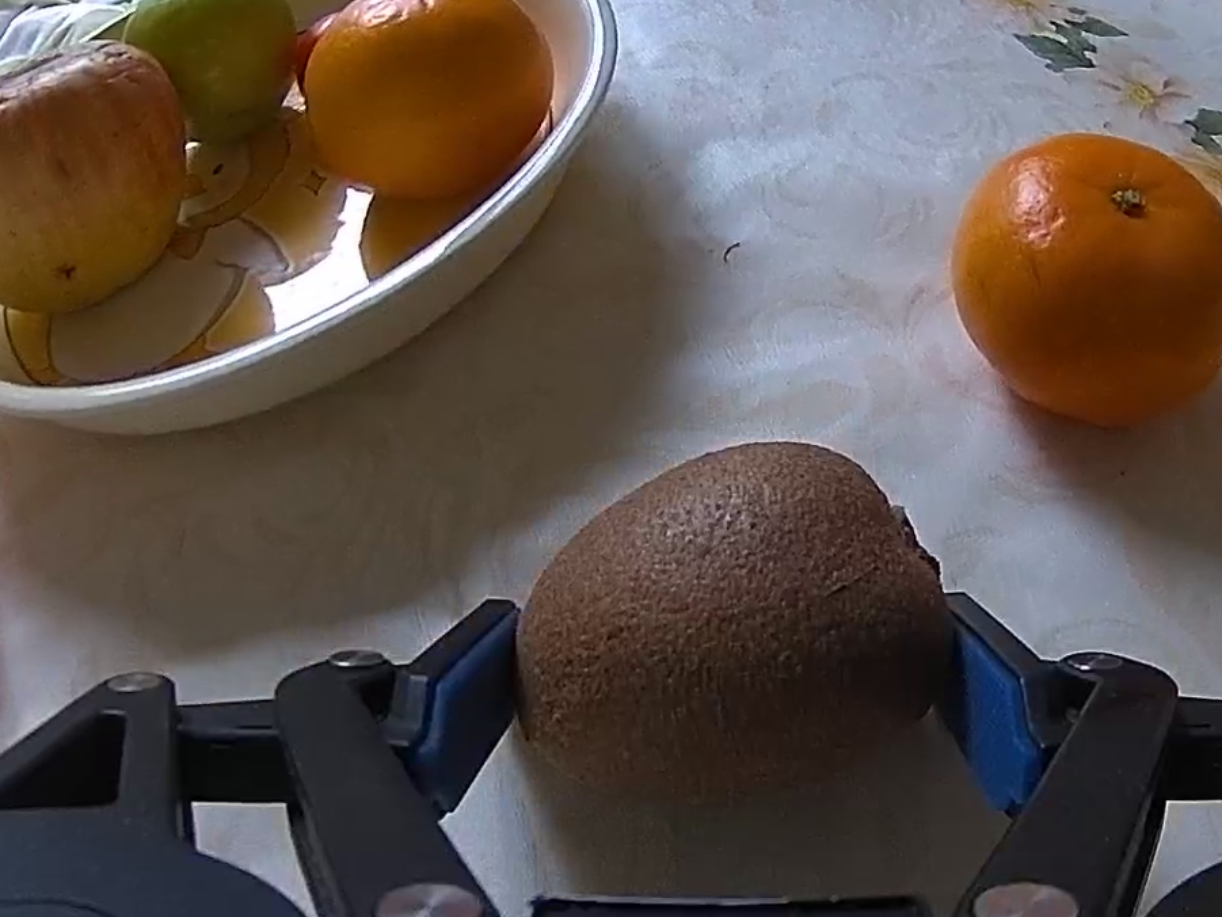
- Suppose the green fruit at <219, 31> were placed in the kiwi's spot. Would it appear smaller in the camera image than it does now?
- No.
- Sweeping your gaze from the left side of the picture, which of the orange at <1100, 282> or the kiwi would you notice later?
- The orange.
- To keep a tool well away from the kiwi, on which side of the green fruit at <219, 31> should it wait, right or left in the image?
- Left.
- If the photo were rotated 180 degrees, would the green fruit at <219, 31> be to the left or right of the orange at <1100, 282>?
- Right.
